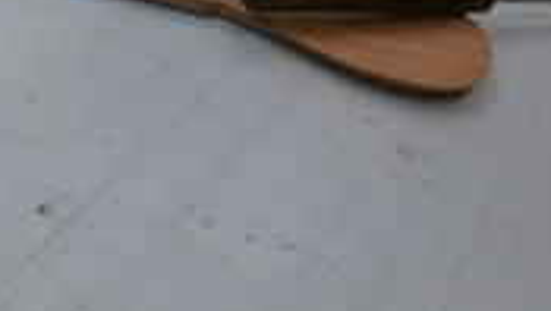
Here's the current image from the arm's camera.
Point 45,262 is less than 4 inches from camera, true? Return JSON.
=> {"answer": false}
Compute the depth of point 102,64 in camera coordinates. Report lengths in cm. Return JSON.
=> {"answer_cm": 29.8}
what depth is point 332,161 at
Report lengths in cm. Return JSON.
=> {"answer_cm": 27.5}
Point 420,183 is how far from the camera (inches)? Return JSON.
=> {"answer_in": 10.8}
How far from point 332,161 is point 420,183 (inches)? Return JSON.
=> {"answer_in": 1.4}
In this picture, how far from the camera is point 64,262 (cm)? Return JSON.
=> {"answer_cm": 22.4}
